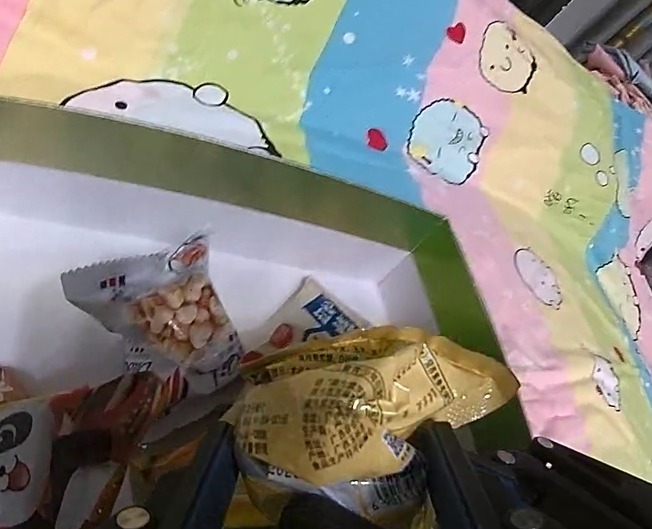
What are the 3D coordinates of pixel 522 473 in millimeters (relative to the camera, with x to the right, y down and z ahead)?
(63, 65, 121)

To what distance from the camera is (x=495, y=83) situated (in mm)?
460

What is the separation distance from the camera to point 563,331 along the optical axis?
404mm

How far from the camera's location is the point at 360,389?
10.1cm

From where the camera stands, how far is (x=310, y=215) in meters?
0.229

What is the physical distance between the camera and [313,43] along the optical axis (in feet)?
1.165

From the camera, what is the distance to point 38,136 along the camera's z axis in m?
0.154

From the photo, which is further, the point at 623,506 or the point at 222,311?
the point at 222,311

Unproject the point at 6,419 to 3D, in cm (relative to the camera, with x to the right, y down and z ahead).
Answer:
(-8.2, 3.6, 8.7)

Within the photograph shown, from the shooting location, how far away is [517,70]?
18.51 inches

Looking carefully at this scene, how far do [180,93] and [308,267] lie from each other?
172 mm

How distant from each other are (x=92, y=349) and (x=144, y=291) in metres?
0.050

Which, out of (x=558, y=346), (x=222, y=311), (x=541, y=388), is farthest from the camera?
(x=558, y=346)

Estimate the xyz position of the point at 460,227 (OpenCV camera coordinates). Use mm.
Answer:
(125, -37, 406)

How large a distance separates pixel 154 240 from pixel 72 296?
3.24 inches

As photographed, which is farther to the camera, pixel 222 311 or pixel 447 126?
pixel 447 126

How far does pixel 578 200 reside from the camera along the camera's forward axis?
545mm

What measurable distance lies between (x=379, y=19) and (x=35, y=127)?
1.071ft

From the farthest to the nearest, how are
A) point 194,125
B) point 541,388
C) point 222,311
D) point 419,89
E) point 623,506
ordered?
1. point 419,89
2. point 541,388
3. point 194,125
4. point 222,311
5. point 623,506

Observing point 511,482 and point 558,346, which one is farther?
point 558,346

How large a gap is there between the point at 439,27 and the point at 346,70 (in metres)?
0.121

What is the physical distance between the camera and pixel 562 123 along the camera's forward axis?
20.14 inches

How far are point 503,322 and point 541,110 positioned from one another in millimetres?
312
